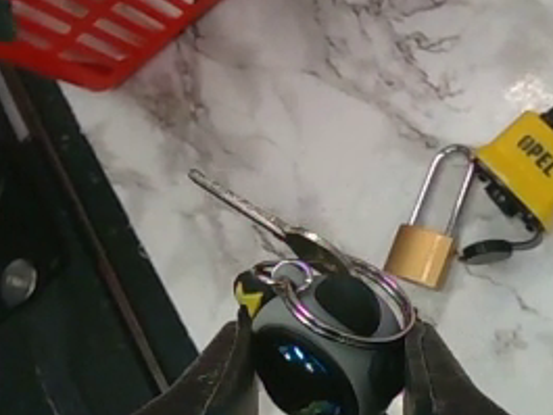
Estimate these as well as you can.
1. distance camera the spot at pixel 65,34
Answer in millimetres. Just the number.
487
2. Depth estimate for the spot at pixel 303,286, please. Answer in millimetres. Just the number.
135
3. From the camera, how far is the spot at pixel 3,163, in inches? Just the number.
22.3
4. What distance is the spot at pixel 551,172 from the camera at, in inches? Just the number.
13.9
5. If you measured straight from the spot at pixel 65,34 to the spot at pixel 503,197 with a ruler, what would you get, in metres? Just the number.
0.271
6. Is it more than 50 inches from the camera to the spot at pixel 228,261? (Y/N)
N
